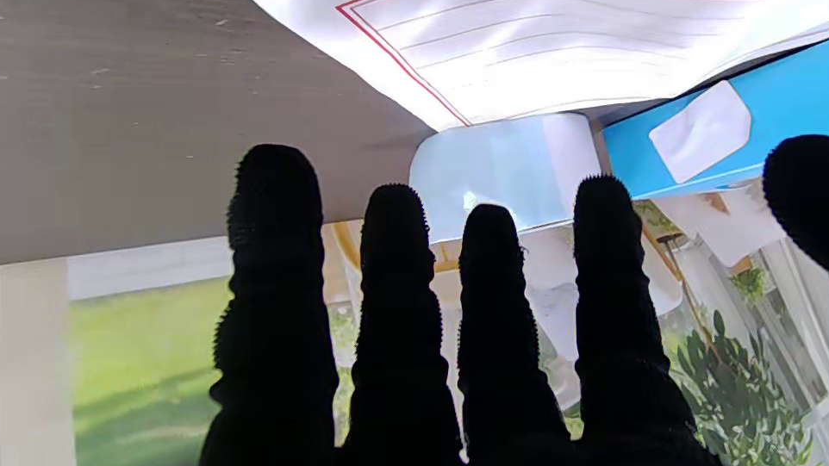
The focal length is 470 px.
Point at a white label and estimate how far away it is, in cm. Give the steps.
Location: (701, 133)
Edges: (687, 106), (721, 160)
Apparent span = sqrt((721 - 687)^2 + (160 - 106)^2) = 64 px
Real span: about 4.1 cm
Depth = focal length * real span / apparent span = 470 * 4.1 / 64 = 30.1 cm
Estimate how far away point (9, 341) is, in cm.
34.4
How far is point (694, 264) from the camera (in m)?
0.782
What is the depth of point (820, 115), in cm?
25.8
